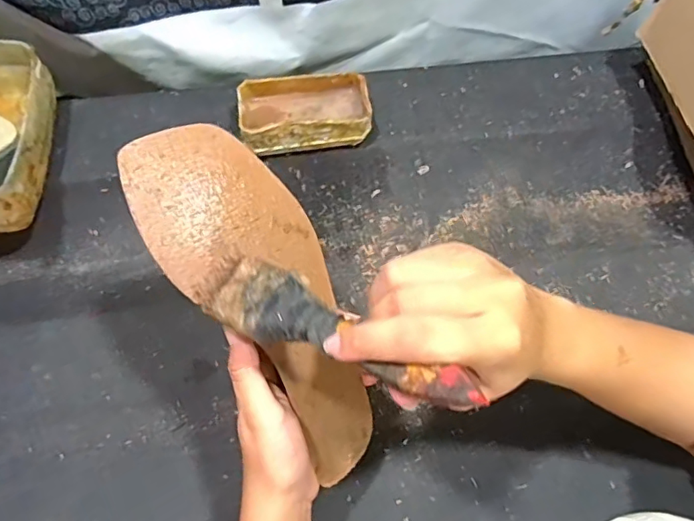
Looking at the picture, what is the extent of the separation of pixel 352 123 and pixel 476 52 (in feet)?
1.441

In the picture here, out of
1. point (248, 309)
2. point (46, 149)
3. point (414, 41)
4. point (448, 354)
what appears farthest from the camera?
point (414, 41)

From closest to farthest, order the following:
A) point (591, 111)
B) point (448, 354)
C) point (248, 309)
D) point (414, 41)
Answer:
point (448, 354) → point (248, 309) → point (591, 111) → point (414, 41)

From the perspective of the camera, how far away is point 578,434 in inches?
16.90

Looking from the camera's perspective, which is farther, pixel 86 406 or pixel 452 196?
pixel 452 196

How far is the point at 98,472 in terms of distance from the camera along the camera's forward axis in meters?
0.422

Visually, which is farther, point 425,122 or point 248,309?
point 425,122

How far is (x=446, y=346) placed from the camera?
0.210 meters

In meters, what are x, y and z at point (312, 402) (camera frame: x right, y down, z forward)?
(-0.021, 0.087, 0.328)

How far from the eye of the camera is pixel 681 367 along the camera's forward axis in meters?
0.322

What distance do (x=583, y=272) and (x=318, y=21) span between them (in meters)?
0.471

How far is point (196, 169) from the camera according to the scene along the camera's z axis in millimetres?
299

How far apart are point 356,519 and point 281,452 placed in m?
0.153

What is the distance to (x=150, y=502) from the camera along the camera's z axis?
41.3 cm

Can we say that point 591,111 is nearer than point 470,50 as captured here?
Yes

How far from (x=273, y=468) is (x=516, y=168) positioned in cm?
40.1

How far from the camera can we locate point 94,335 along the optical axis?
467 millimetres

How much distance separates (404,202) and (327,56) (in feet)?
1.135

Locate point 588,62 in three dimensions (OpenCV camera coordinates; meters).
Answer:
(0.263, -0.216, 0.582)

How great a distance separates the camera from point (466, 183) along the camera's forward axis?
21.68 inches

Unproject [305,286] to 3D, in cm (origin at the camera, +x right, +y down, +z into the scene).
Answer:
(-2.0, 1.3, 26.4)

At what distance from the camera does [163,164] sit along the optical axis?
0.962ft

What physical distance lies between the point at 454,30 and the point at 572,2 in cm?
16.6
